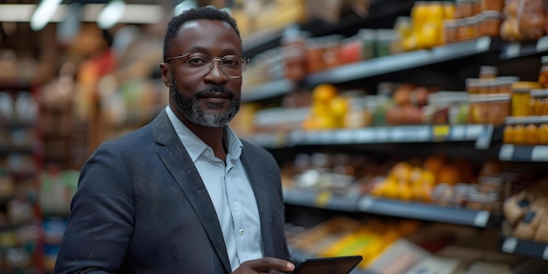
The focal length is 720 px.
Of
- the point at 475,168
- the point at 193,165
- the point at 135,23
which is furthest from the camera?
the point at 135,23

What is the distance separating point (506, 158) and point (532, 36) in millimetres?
473

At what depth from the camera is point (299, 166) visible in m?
5.25

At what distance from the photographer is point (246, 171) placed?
2229mm

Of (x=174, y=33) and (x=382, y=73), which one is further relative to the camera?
(x=382, y=73)

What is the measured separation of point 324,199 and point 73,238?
8.87ft

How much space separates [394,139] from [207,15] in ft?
6.14

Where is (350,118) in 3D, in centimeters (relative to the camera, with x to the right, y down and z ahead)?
(45, -11, 424)

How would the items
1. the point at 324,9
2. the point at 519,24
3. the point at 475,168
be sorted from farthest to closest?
the point at 324,9, the point at 475,168, the point at 519,24

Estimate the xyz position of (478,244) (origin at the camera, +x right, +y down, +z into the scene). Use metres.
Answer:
(1.00, 0.53, 3.51)

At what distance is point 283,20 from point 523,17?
8.31 feet

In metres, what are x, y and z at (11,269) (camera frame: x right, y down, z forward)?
(-2.99, 1.51, 8.20)

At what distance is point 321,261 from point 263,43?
13.1ft

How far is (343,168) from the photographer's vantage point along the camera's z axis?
4.65m

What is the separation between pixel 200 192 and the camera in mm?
1974

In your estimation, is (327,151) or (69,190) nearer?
(327,151)

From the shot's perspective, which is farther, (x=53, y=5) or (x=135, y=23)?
(x=135, y=23)

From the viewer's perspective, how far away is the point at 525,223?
9.00 ft

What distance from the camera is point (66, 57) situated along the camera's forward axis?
10.9m

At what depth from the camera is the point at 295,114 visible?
4977mm

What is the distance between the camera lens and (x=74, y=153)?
10258mm

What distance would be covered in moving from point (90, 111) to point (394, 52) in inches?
290

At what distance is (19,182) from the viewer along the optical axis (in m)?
8.67
